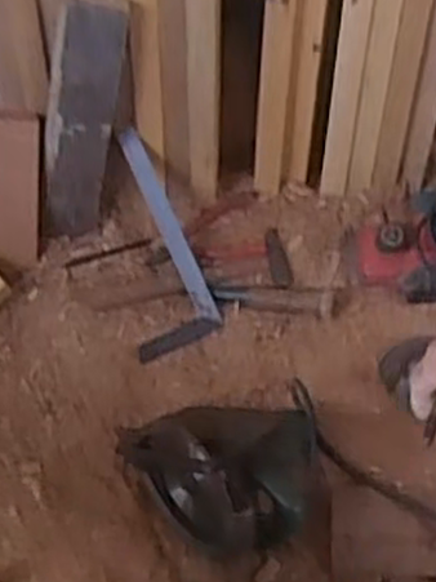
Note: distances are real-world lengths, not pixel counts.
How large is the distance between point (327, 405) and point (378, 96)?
17.02 inches

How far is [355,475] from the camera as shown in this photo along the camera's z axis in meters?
1.298

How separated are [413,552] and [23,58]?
804mm

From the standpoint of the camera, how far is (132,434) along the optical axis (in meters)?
1.302

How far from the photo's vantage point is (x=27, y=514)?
4.199ft

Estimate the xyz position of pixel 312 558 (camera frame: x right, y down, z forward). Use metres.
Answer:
(0.124, 0.349, 1.232)

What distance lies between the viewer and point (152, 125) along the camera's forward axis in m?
1.355

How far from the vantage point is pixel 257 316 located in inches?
55.20

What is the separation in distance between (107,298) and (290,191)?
320 millimetres

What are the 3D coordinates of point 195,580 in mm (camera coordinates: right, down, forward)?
(-30, 381, 1241)

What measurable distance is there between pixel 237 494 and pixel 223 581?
0.199m

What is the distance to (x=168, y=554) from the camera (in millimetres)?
1252

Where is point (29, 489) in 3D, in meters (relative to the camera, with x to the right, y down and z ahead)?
(-0.257, 0.270, 1.295)

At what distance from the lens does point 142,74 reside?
4.285 feet

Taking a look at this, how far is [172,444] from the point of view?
117.2cm

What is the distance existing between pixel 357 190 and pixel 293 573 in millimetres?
567

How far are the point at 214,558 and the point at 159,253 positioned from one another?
44.2 cm

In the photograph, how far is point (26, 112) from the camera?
4.279 feet
